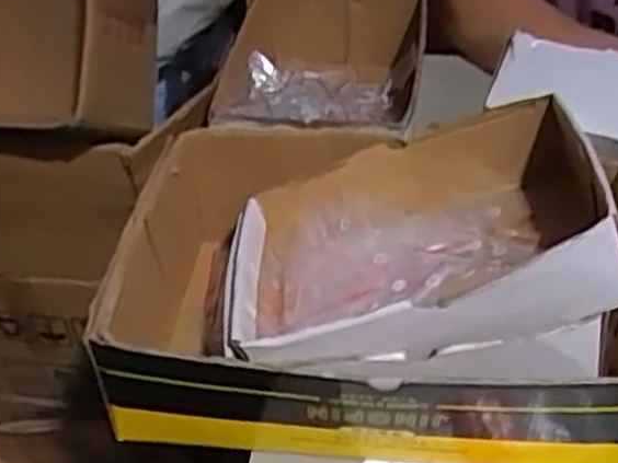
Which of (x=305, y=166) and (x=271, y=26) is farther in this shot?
(x=271, y=26)

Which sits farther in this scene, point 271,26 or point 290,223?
point 271,26

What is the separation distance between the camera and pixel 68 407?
3.325 feet

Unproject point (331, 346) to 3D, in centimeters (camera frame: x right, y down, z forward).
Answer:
(1.3, 6.8, 50.5)

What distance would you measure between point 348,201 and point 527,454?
0.22m

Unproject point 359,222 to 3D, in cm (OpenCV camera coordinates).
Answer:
(3.8, -0.6, 63.3)

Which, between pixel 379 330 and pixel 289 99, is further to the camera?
pixel 289 99

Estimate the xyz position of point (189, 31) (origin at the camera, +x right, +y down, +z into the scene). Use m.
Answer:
(-0.123, -0.208, 0.941)

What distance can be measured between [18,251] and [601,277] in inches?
23.54

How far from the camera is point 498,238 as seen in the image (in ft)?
1.94

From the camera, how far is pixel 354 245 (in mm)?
618

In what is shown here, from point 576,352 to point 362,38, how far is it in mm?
496

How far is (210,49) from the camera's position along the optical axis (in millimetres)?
993

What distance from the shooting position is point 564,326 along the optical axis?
50.2 cm

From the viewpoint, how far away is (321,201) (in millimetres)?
650

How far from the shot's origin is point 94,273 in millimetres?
886

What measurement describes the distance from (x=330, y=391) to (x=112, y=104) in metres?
0.38

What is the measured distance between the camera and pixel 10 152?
807mm

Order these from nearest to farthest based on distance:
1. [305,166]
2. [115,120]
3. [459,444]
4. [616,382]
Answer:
[616,382] < [459,444] < [305,166] < [115,120]

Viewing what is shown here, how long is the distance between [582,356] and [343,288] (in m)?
0.17

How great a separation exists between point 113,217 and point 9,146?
0.11 metres

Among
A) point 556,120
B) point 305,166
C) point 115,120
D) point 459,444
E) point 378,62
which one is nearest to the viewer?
point 459,444

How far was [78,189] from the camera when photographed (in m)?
0.82
